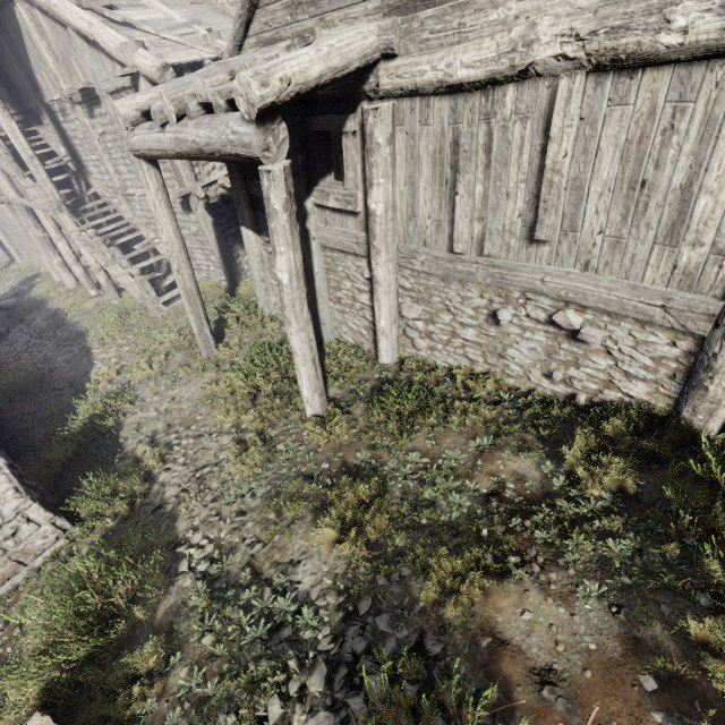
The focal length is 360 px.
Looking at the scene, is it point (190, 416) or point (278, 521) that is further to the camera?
point (190, 416)

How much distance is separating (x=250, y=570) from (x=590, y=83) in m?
6.86

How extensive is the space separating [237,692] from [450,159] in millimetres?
6739

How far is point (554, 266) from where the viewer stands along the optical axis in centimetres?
474

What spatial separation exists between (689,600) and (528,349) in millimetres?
3396

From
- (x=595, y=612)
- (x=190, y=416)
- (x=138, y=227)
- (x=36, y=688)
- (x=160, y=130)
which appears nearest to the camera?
(x=595, y=612)

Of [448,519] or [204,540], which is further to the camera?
[204,540]

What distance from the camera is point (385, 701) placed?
2902 millimetres

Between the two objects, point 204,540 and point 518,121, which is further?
point 204,540

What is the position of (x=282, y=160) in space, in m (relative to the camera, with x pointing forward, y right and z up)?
(4.69, -1.03, 2.62)

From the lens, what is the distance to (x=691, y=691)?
261cm

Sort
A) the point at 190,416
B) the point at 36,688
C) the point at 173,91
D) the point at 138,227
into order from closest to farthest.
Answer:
1. the point at 36,688
2. the point at 173,91
3. the point at 190,416
4. the point at 138,227

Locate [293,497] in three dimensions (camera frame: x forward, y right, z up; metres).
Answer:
(5.43, -1.03, -2.03)

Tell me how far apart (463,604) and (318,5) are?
8063 mm

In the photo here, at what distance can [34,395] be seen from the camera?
35.8ft

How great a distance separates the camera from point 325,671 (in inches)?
136

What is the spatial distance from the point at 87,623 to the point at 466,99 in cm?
809

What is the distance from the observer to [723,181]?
3336 millimetres

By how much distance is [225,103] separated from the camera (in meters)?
4.79

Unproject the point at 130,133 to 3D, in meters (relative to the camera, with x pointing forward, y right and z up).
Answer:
(6.80, -4.35, 4.30)

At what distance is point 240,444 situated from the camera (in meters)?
7.07

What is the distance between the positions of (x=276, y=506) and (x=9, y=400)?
11.1 metres

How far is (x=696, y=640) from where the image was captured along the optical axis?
2789mm
